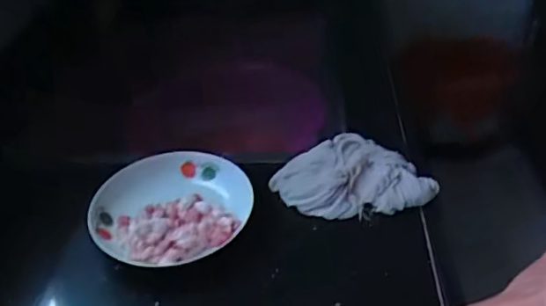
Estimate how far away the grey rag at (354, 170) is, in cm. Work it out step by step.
Opposite edges: (270, 191), (433, 179)
Actual span ≈ 18.7 cm
Apparent span = √((433 − 270)² + (191 − 179)²) = 163 px
Focal length ≈ 540 px
Distance = focal length × actual span / apparent span = 540 × 18.7 / 163 = 62.0 cm
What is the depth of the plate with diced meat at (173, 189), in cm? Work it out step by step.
Opposite edges: (87, 229), (253, 187)
Actual span ≈ 18.5 cm
Apparent span = √((253 − 87)² + (229 − 187)²) = 171 px
Distance = focal length × actual span / apparent span = 540 × 18.5 / 171 = 58.4 cm
